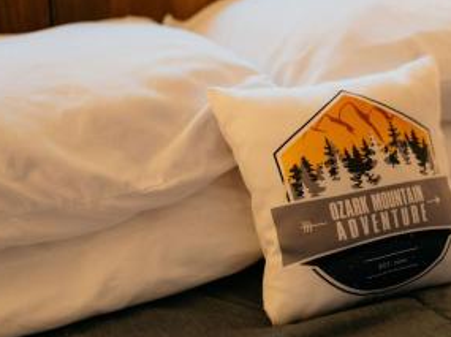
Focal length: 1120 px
What distance is the spot at (447, 328) from the camera at (centimeters)? Tell me briefly. Estimated at 122 cm.
I need to know: is the spot at (428, 280) over 100 cm from the camera? True or false? True.
What's the 3D distance the spot at (447, 328) to the small decorative pillow at (345, 189) (centimeters)? Tell me briefly. About 19 cm apart.
